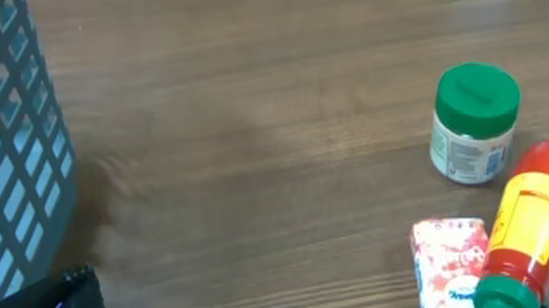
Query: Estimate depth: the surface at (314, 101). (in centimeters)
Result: About 56.1 centimeters
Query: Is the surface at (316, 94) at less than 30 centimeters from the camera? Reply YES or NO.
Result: NO
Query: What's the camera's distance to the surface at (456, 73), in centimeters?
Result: About 43.7 centimeters
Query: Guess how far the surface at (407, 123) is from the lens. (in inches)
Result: About 20.5 inches
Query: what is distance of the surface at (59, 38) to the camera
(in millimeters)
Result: About 685 millimeters
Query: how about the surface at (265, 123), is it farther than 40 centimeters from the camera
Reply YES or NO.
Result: YES
